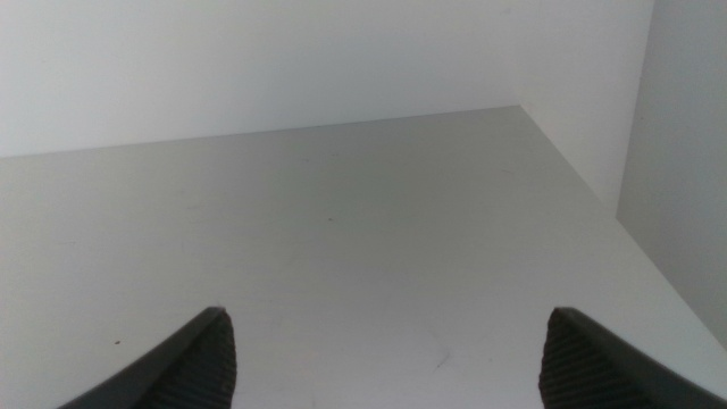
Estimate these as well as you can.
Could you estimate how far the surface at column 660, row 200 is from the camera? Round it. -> about 25 inches
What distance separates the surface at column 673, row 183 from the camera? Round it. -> about 24 inches
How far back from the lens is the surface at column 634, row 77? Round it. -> about 26 inches
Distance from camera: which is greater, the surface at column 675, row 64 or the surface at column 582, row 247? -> the surface at column 675, row 64
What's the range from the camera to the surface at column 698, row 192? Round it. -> about 22 inches
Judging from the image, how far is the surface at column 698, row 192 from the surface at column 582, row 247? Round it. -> about 11 inches
